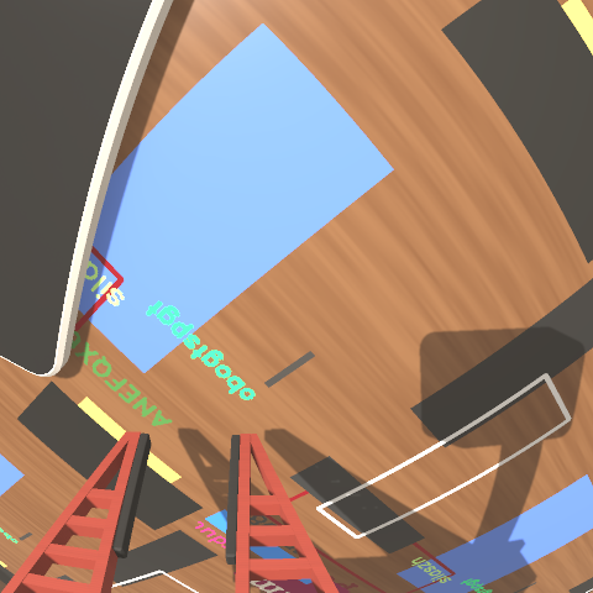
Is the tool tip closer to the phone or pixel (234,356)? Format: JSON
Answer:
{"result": "pixel (234,356)"}
